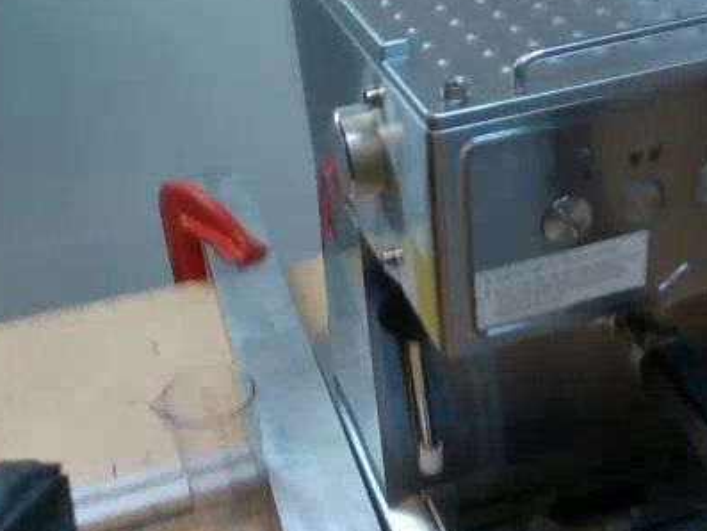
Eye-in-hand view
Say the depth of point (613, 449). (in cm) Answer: ~59.9 cm
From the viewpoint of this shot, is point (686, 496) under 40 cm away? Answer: no
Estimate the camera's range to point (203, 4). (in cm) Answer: ~131.5 cm
